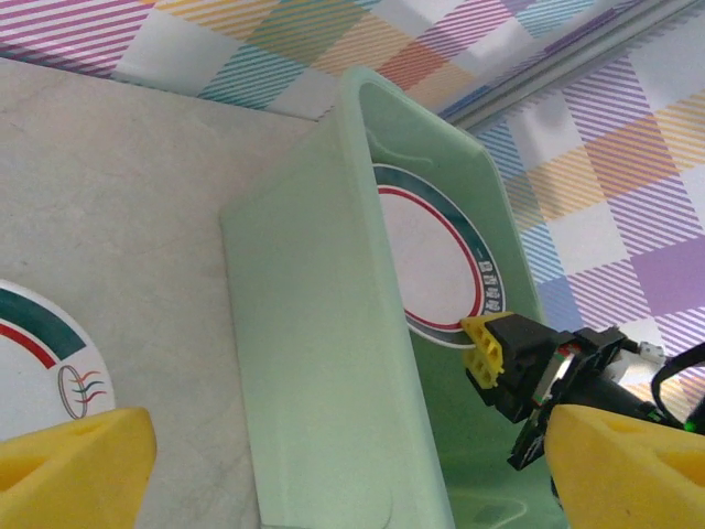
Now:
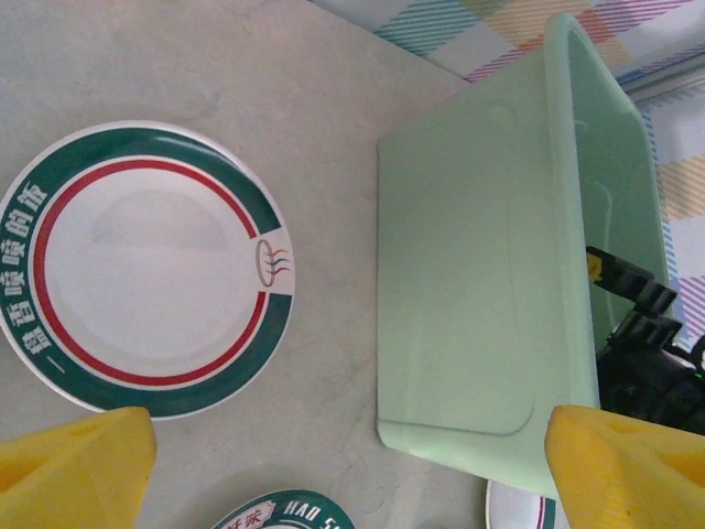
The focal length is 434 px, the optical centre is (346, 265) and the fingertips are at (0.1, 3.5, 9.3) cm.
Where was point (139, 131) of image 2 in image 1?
out of view
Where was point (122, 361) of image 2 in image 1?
out of view
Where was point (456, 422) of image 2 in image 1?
[329, 524]
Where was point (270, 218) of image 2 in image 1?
[71, 339]
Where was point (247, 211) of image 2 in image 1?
[38, 338]
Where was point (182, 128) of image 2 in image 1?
out of view
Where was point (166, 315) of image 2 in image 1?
out of view
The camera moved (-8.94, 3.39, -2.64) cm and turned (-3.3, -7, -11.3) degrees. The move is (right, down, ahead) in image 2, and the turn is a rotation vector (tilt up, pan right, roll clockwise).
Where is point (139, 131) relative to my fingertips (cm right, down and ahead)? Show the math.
Same point in image 1: out of view, so can't triangulate
Depth by eye ≈ 26.1 cm
Right of the camera ≈ -12.6 cm
Down from the camera ≈ -8.2 cm
Offset = (right, down, depth) - fingertips = (-12.6, -8.2, 26.1) - (0.1, 3.5, 9.3) = (-12.7, -11.7, 16.8) cm
Between the fingers? no
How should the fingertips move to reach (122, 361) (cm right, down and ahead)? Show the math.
Same point in image 1: out of view, so can't triangulate
Depth by eye ≈ 25.2 cm
Right of the camera = (x - centre x) · depth / focal length = (122 - 346) · 25.2 / 434 = -13.0 cm
Down from the camera = (y - centre y) · depth / focal length = (361 - 265) · 25.2 / 434 = 5.6 cm
Offset = (right, down, depth) - fingertips = (-13.0, 5.6, 25.2) - (0.1, 3.5, 9.3) = (-13.1, 2.1, 15.9) cm
Between the fingers? no
